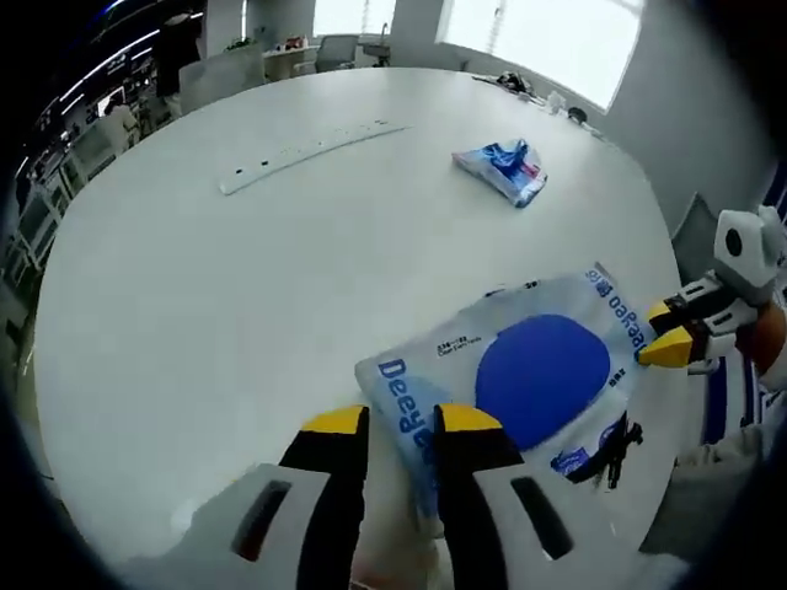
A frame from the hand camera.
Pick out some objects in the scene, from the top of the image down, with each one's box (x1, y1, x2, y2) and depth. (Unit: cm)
white plastic strip: [219, 119, 408, 195], 23.2 cm
small blue white packet: [453, 139, 547, 209], 28.7 cm

